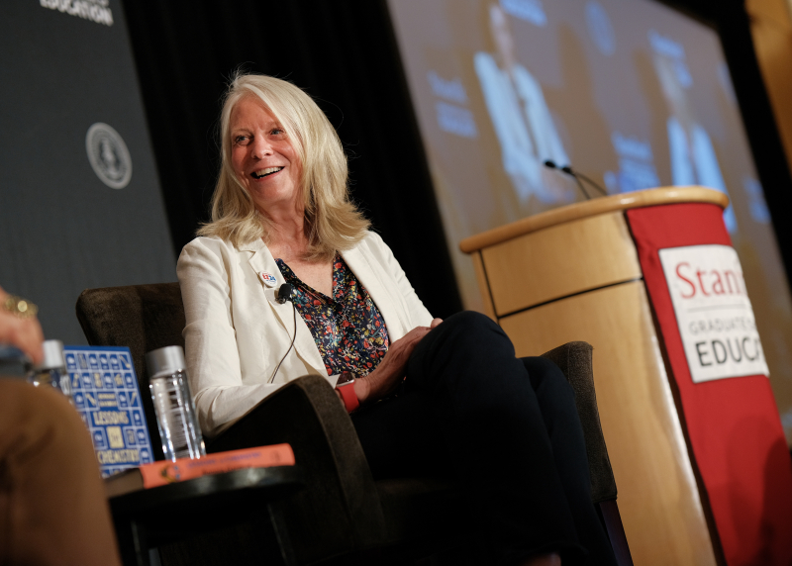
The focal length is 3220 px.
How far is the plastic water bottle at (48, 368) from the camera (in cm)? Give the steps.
Edges: (60, 340), (71, 403)
Physical size ≈ 11.4 cm
Size in the image = √((71 − 60)² + (403 − 340)²) = 64 px
Depth = focal length × physical size ÷ size in the image = 3220 × 11.4 ÷ 64 = 573.6 cm
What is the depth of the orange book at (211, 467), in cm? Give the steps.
Edges: (104, 484), (292, 451)
Physical size ≈ 33.6 cm
Size in the image = √((292 − 104)² + (484 − 451)²) = 191 px
Depth = focal length × physical size ÷ size in the image = 3220 × 33.6 ÷ 191 = 566.5 cm
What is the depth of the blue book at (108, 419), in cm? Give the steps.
Edges: (93, 346), (123, 470)
Physical size ≈ 23.0 cm
Size in the image = √((123 − 93)² + (470 − 346)²) = 128 px
Depth = focal length × physical size ÷ size in the image = 3220 × 23.0 ÷ 128 = 578.6 cm
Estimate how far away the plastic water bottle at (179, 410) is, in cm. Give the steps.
Edges: (160, 348), (186, 457)
Physical size ≈ 20.4 cm
Size in the image = √((186 − 160)² + (457 − 348)²) = 112 px
Depth = focal length × physical size ÷ size in the image = 3220 × 20.4 ÷ 112 = 586.5 cm
